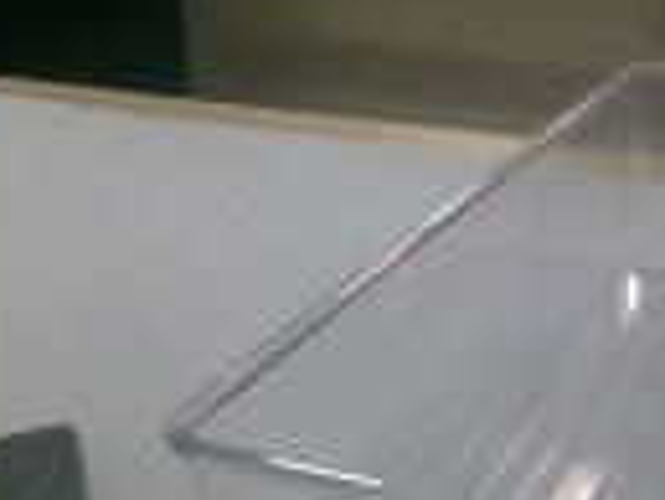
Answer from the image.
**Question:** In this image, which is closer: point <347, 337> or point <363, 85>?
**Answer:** Point <347, 337>

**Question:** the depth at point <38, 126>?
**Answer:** About 617 millimeters

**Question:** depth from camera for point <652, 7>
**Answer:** About 1520 millimeters

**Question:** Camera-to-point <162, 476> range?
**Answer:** About 296 millimeters

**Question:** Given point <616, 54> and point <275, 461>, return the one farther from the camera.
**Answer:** Point <616, 54>

